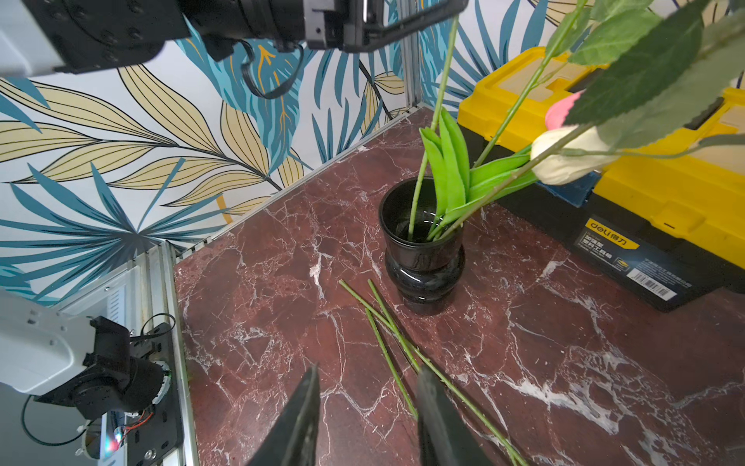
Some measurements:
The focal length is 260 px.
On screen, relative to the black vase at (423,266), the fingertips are lower.
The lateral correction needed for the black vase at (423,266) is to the right.
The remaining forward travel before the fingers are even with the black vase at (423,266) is 178 millimetres.
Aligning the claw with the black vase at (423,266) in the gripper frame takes 60 millimetres to the right and 74 millimetres down.
